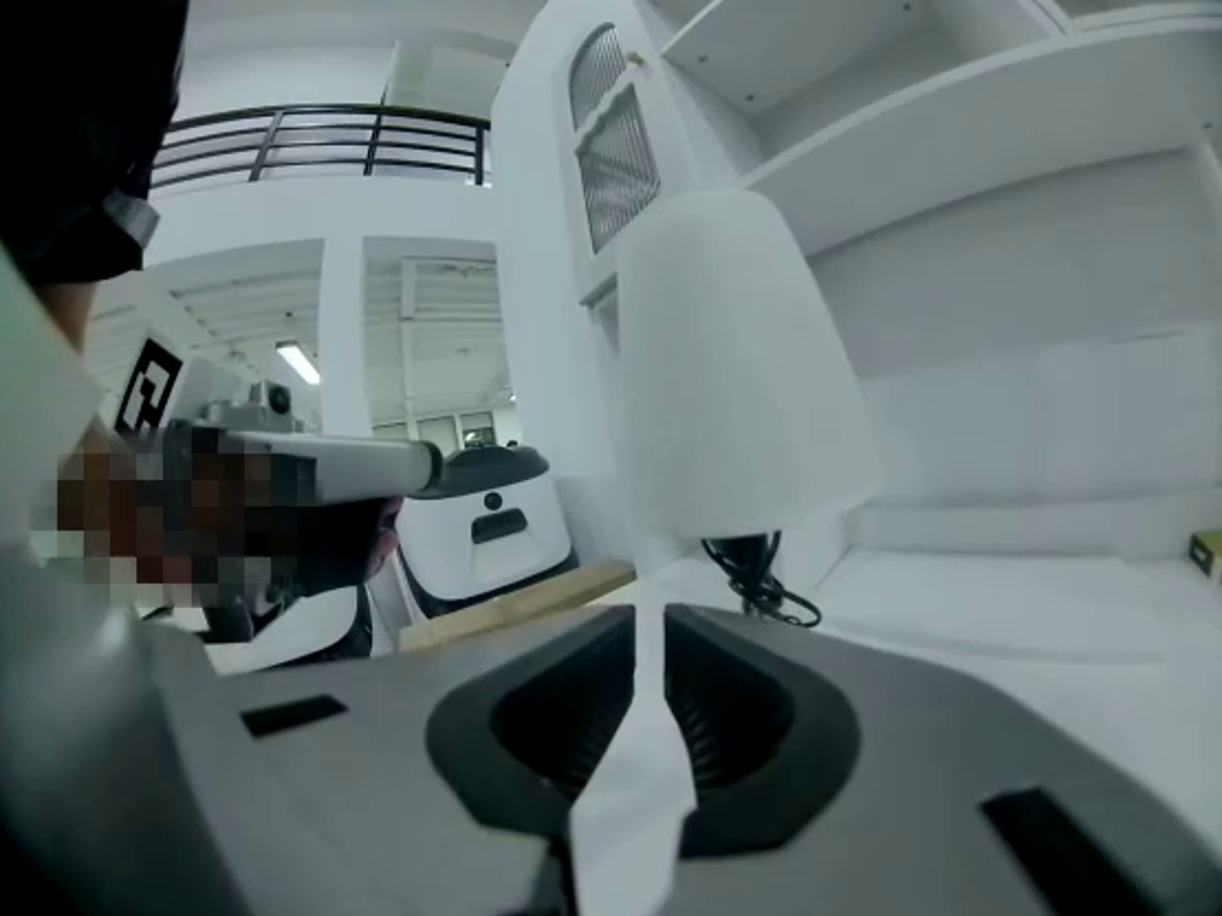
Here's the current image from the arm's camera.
the shade width estimate = 11.1 cm
distance camera to the shade = 13.6 cm
